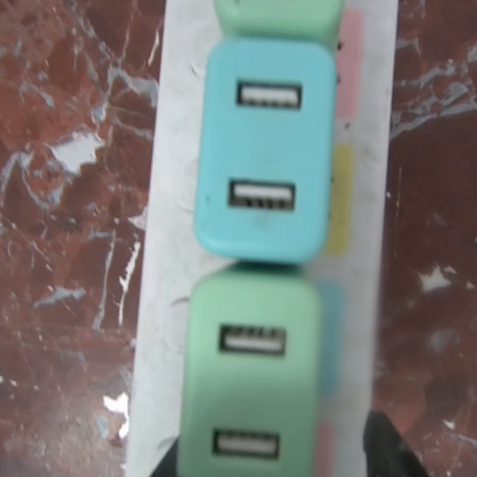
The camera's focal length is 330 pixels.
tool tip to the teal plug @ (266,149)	3 inches.
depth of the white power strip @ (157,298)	4 inches.
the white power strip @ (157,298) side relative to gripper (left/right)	Left.
